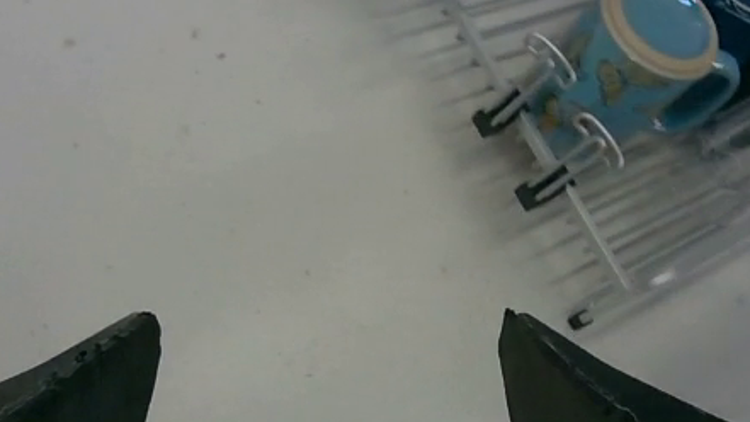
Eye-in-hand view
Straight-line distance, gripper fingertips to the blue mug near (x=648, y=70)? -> approx. 33.0 cm
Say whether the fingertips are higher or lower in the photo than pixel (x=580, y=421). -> higher
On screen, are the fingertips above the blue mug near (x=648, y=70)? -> no
